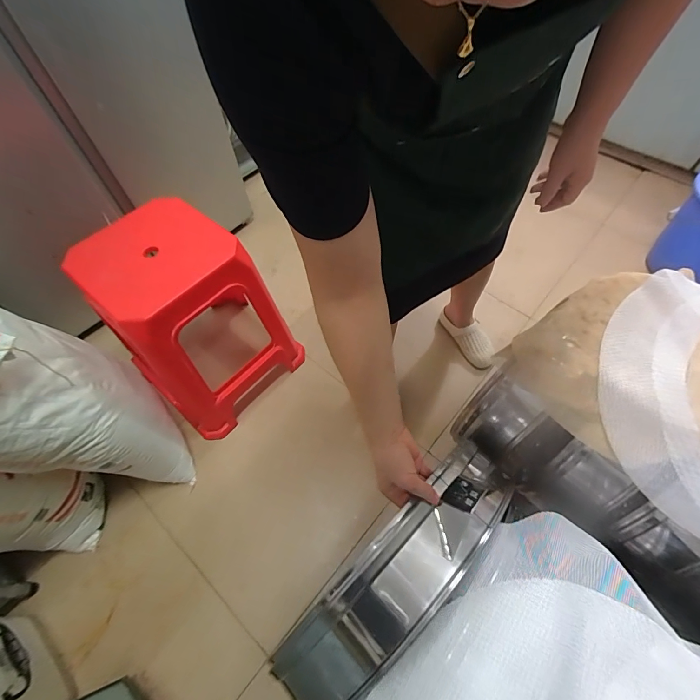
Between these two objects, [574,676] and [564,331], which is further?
[564,331]

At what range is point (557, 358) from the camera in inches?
23.91

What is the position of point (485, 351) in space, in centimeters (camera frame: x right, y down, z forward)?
(42.5, 0.4, 114.7)

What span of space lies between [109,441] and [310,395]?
1.781ft

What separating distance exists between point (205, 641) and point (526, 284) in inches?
57.39

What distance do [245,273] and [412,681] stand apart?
0.734 m

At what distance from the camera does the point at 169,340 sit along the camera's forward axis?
2.414 feet

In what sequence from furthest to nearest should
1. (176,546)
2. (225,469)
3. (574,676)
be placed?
(225,469) → (176,546) → (574,676)

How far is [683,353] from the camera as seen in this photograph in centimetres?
58.0

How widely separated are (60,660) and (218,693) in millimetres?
363

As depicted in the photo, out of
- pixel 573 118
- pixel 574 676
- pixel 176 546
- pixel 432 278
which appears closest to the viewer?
pixel 574 676

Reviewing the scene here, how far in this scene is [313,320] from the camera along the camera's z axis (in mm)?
1259

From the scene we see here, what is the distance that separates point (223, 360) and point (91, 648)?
766 mm

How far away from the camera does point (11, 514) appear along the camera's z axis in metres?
0.697

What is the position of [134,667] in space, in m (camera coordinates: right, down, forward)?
(-0.461, 0.679, 0.779)

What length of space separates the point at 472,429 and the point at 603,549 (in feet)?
0.958

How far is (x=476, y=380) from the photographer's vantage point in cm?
114.3

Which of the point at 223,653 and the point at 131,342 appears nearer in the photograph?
the point at 131,342

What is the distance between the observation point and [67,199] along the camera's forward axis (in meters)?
0.885

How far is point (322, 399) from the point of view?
1.131 metres

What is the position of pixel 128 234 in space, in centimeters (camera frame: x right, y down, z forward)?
(-50.4, -26.2, 82.8)

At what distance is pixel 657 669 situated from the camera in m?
0.405

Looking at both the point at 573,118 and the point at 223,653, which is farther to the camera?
the point at 223,653
